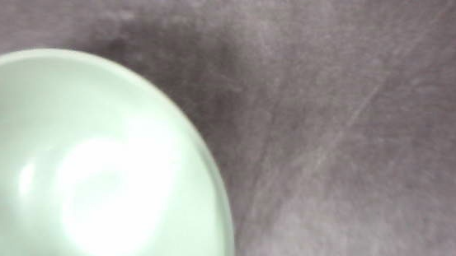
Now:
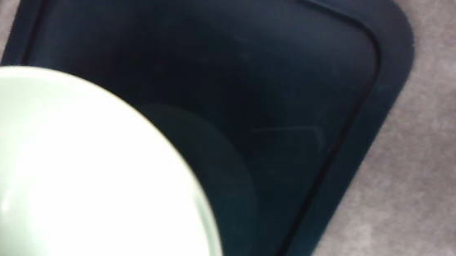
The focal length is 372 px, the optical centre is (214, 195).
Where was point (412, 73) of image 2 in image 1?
out of view
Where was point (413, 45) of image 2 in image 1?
out of view
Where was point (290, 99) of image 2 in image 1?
out of view
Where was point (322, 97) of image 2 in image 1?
out of view
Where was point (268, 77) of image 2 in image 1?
out of view
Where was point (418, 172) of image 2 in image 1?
out of view
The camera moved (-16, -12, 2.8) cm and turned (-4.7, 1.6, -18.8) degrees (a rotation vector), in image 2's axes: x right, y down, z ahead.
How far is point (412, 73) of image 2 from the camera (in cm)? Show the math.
Match in image 1: out of view, so can't triangulate
Depth by eye ≈ 14.3 cm
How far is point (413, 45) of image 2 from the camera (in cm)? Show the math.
Match in image 1: out of view, so can't triangulate
Depth by eye ≈ 13.6 cm
